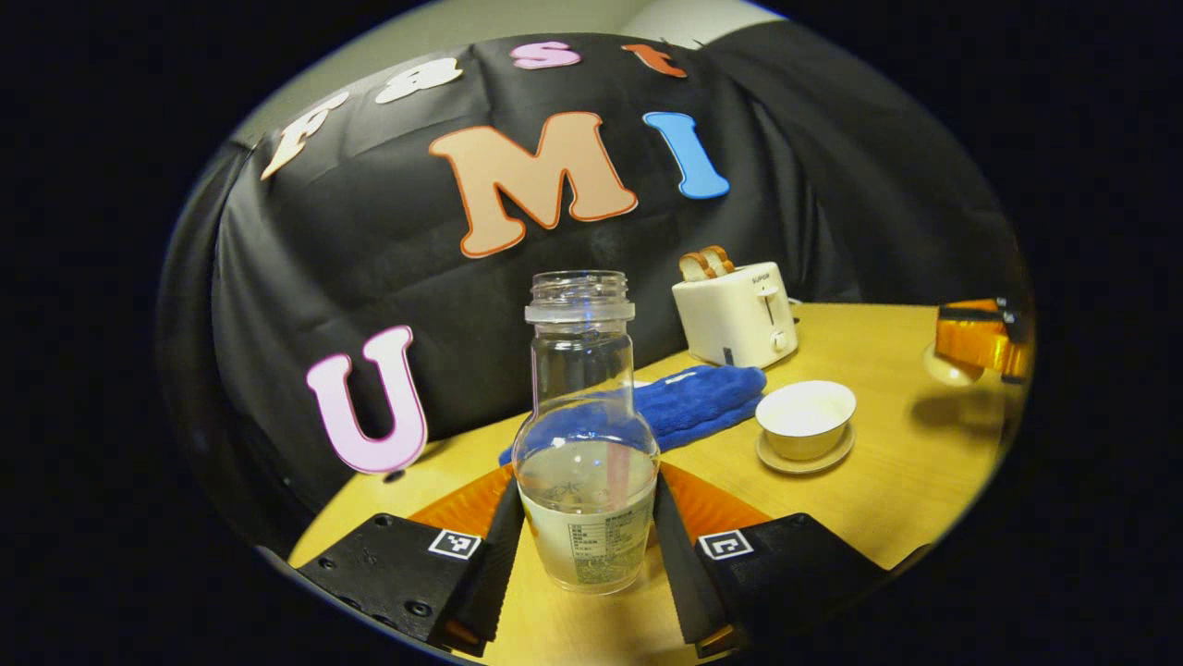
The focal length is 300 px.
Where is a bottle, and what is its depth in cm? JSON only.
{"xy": [585, 445], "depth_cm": 9.7}
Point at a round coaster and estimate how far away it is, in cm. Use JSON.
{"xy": [786, 465], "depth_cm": 17.6}
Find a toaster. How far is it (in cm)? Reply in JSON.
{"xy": [733, 306], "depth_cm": 36.6}
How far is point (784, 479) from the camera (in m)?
0.175
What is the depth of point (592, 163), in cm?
49.5
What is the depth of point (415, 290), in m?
0.465
